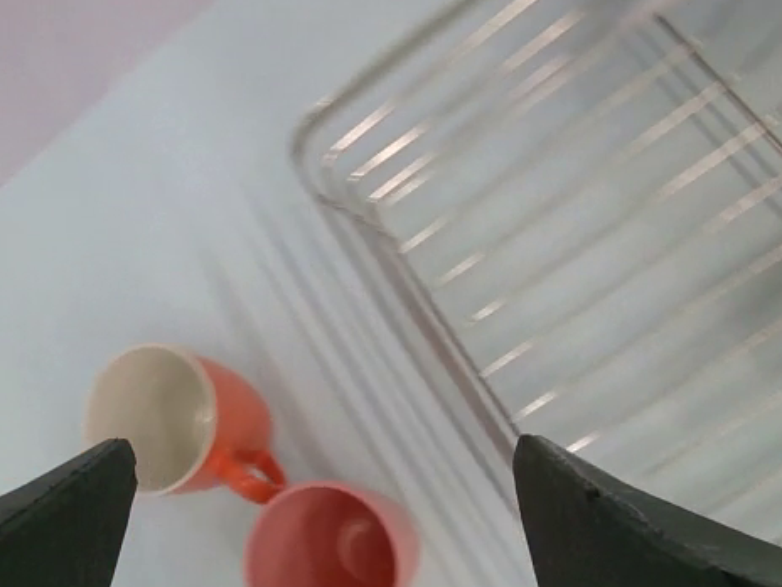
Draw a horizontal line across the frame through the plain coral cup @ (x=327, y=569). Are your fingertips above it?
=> Yes
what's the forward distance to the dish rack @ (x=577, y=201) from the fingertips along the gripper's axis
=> 9.5 in
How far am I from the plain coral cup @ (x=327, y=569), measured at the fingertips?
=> 10.0 in
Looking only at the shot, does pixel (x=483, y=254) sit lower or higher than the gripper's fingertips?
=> Higher
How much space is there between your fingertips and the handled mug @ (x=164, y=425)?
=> 11.5 in
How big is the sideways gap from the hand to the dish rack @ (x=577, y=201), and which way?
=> Right 5.8 in
